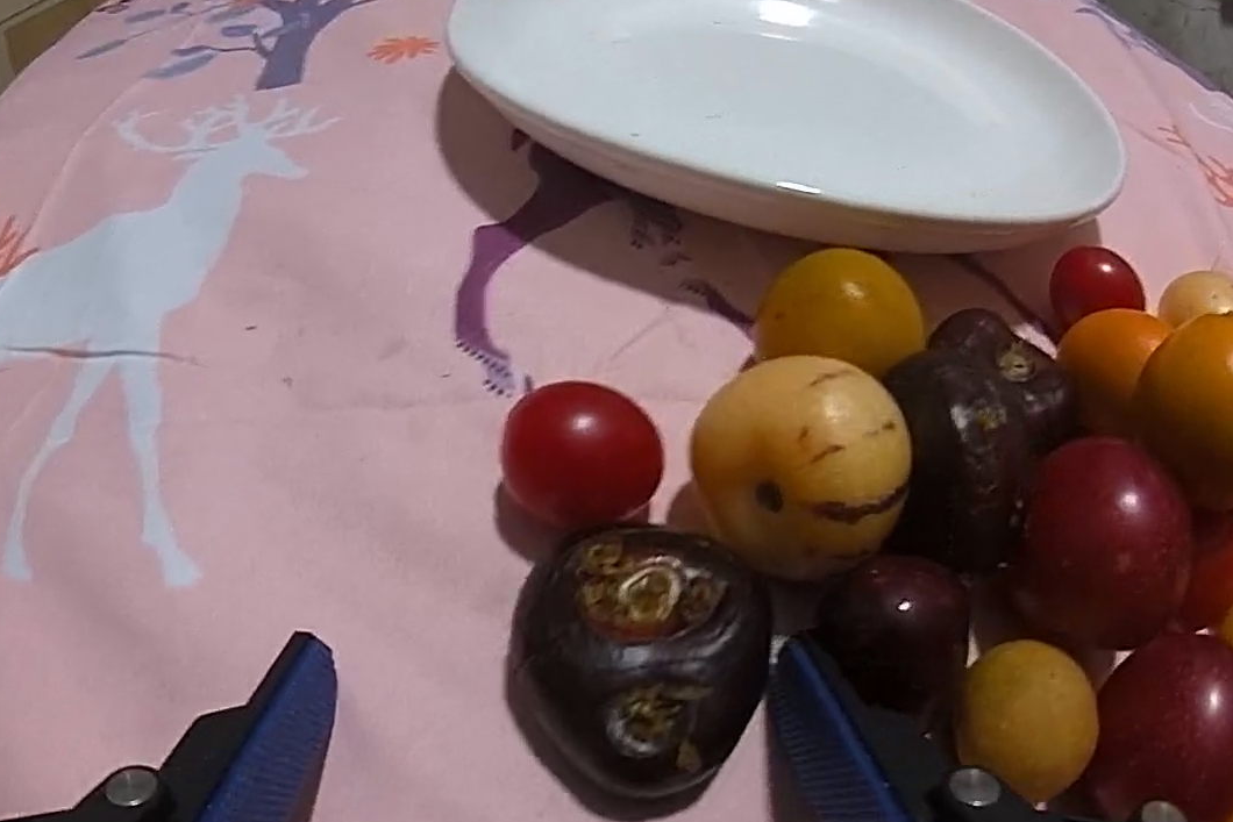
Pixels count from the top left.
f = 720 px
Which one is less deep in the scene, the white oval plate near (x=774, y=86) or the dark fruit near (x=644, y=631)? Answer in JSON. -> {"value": "dark fruit"}
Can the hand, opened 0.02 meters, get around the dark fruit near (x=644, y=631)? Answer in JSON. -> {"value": false}
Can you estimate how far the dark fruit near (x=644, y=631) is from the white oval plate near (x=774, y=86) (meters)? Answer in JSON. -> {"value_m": 0.227}
